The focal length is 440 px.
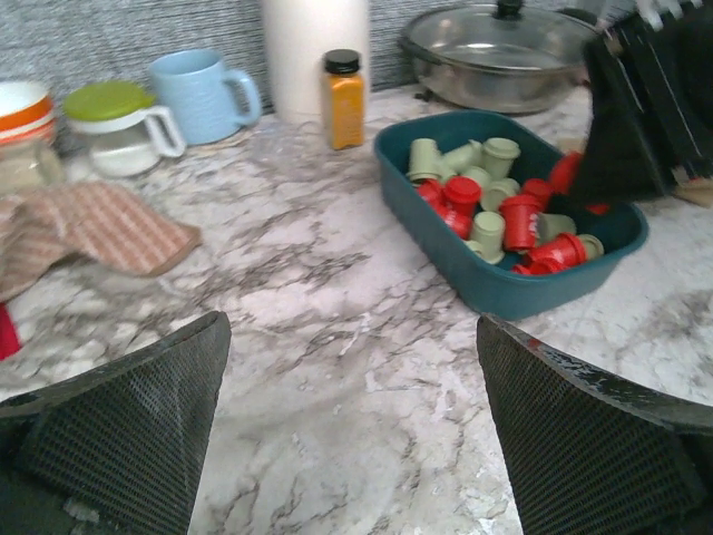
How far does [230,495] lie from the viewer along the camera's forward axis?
263 millimetres

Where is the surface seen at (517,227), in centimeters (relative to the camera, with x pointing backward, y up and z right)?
(-36.8, 3.5, 13.6)

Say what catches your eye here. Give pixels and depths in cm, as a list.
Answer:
- basket [501, 292]: 32.0 cm

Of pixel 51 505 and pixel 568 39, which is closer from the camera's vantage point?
pixel 51 505

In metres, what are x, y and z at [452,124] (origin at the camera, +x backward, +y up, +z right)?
(-0.480, 0.160, 0.107)

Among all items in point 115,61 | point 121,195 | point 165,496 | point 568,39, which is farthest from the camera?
point 568,39

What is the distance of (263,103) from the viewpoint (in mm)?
627

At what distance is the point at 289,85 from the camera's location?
53.7 centimetres

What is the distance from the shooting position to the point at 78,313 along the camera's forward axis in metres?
0.362

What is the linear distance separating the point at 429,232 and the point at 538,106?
33.4cm

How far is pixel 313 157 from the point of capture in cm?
53.0

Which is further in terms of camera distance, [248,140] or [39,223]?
[248,140]

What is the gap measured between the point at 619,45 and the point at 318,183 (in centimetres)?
32.2

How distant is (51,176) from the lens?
46.1cm

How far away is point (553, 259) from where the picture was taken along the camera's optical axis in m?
0.352

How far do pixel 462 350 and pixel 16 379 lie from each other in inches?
13.18

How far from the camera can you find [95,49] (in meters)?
0.538

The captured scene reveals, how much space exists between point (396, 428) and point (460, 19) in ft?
2.134
